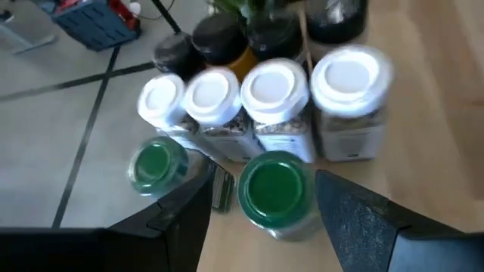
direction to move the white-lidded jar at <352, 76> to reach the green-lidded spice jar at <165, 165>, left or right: left
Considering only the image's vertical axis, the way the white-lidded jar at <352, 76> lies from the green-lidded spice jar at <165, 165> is up.
